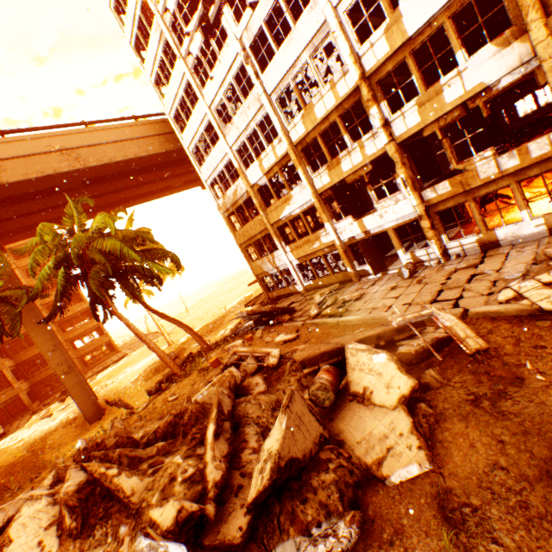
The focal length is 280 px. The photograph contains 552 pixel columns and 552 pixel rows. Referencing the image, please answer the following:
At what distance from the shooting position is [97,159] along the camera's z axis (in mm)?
21906

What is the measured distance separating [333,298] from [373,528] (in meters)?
10.2

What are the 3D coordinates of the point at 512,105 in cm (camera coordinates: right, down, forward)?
(2260, -1626, 2634)

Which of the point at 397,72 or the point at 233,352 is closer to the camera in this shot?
the point at 233,352

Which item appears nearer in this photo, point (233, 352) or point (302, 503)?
point (302, 503)

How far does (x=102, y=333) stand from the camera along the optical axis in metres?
46.8

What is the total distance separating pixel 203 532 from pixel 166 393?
843cm

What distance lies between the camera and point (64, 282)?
16109 mm

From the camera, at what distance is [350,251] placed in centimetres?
1636

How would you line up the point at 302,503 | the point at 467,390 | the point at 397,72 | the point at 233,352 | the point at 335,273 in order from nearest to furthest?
the point at 302,503 < the point at 467,390 < the point at 233,352 < the point at 397,72 < the point at 335,273

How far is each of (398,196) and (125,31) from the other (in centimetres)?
2521

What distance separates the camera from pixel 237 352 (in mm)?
10477

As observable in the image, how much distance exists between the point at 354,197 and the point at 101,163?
20.1m

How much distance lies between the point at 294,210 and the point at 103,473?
1565 centimetres

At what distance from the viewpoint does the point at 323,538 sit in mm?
3893

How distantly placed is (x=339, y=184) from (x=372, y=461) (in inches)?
618

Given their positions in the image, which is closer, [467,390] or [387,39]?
[467,390]

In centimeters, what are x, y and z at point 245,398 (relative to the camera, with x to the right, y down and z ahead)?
(-74, 299, 671)

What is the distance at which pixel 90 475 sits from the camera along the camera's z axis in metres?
5.45

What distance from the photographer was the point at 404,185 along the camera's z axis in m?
12.3

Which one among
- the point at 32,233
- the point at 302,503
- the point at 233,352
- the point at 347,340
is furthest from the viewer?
the point at 32,233

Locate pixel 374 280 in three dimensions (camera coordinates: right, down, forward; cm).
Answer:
(542, 26, 1515)

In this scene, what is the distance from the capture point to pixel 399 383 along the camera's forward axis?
531 cm
